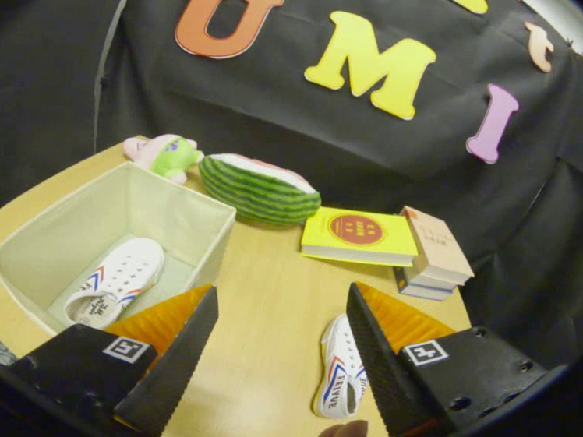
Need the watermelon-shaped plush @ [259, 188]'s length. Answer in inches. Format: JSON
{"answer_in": 11.3}
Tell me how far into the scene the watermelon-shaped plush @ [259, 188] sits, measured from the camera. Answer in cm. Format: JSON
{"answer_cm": 51.3}
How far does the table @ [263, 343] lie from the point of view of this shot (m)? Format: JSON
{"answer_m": 0.305}
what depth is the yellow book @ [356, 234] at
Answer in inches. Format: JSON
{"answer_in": 21.4}
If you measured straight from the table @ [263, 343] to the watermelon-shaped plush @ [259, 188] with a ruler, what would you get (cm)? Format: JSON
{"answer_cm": 33.8}
